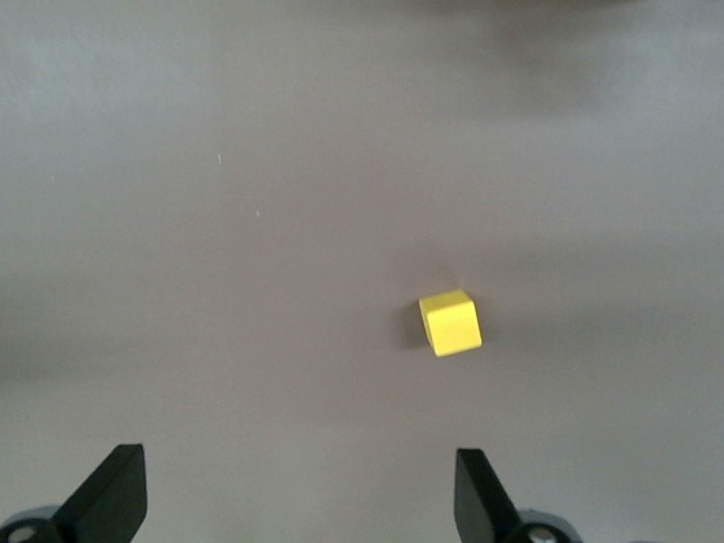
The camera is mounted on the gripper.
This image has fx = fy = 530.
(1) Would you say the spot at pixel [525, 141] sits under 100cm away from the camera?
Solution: Yes.
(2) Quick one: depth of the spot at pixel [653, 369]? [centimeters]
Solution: 61.7cm.
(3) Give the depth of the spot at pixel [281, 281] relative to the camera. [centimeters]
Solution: 56.4cm.
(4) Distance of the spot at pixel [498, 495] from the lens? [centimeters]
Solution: 12.1cm.
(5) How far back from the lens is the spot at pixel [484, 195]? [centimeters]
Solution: 55.6cm.
